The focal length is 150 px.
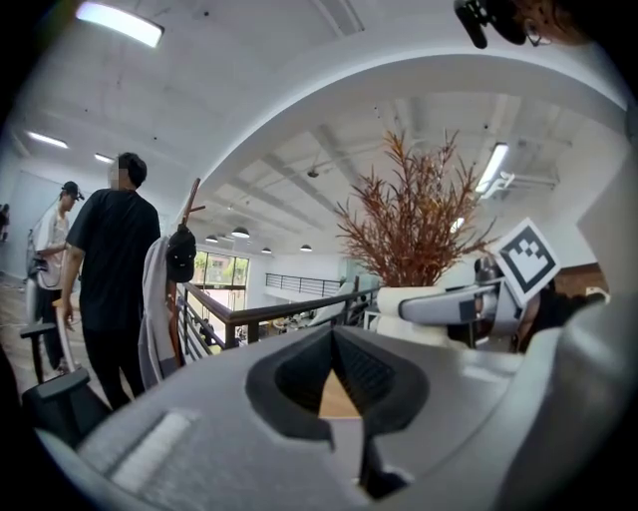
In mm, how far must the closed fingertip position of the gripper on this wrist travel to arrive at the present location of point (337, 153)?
3015

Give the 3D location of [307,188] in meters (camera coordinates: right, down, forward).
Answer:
(-0.399, -1.675, 3.695)

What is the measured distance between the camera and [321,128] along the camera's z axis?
6.442ft

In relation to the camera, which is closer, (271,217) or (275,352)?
(275,352)

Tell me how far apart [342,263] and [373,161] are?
12.205 ft

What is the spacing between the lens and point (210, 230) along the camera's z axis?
4698mm

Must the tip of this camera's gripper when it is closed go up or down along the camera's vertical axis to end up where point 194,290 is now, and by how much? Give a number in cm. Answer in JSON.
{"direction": "down", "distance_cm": 27.7}

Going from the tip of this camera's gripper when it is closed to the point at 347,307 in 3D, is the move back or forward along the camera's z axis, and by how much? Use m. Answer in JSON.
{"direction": "forward", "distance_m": 1.684}

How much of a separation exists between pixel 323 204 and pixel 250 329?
4.04 meters

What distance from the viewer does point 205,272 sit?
468.1 centimetres

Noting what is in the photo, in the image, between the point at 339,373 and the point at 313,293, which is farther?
the point at 313,293

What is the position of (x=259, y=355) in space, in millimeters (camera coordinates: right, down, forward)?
(-31, 50, 61)

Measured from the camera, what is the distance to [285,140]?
0.86 metres

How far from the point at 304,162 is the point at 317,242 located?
3.37m

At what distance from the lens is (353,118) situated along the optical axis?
5.618ft

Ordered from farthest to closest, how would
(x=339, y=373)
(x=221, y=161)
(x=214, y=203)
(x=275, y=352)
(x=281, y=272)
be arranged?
(x=281, y=272), (x=214, y=203), (x=221, y=161), (x=339, y=373), (x=275, y=352)

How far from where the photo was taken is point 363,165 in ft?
8.89

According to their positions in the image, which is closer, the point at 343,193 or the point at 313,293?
the point at 343,193

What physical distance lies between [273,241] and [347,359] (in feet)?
21.20

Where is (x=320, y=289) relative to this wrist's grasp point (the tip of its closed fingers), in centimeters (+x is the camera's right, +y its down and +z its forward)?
(-10.1, 136.9, 550.1)

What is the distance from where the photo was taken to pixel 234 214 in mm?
4576

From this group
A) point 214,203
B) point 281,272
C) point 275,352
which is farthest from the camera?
point 281,272

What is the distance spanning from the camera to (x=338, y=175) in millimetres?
3203

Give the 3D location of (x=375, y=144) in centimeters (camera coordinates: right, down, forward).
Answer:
(87.9, -182.4, 212.4)

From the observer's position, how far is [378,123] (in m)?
1.71

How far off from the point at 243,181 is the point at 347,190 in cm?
274.5

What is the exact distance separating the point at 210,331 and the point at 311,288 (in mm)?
5022
